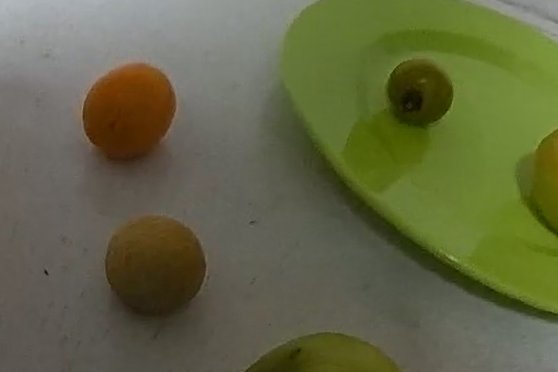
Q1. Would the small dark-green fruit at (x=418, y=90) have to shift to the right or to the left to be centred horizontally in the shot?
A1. left

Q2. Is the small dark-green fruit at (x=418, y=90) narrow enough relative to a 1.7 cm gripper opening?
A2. no

